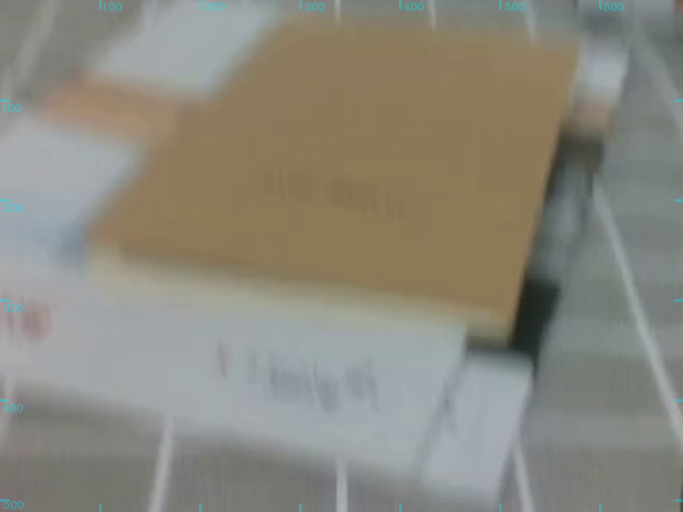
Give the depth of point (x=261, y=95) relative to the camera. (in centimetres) 45.3
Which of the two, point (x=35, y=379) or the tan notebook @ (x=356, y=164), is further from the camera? tan notebook @ (x=356, y=164)
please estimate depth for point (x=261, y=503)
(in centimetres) 29.5
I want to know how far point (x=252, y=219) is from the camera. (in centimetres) 37.6
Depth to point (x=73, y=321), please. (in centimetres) 35.1
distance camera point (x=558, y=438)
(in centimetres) 31.2
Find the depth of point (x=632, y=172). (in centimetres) 42.6
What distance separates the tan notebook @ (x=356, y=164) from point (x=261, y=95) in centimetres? 6.8
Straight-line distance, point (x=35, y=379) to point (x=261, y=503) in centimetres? 8.4
